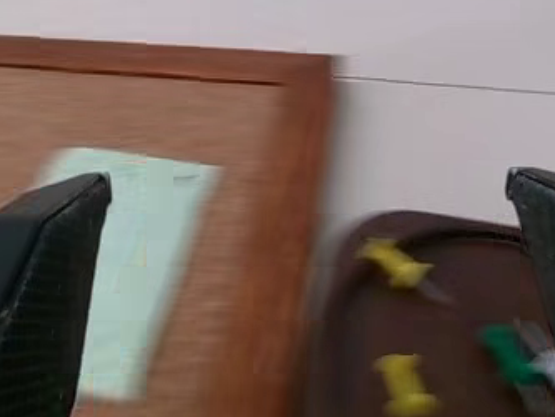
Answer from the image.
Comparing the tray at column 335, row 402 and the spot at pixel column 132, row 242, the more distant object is the spot at pixel column 132, row 242.
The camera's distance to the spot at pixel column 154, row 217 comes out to 191 millimeters.
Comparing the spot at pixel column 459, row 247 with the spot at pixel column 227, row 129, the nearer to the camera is the spot at pixel column 459, row 247.
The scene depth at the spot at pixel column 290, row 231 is 184 millimeters.
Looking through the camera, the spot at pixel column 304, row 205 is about 189 millimeters away.
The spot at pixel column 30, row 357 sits 70 millimeters from the camera.
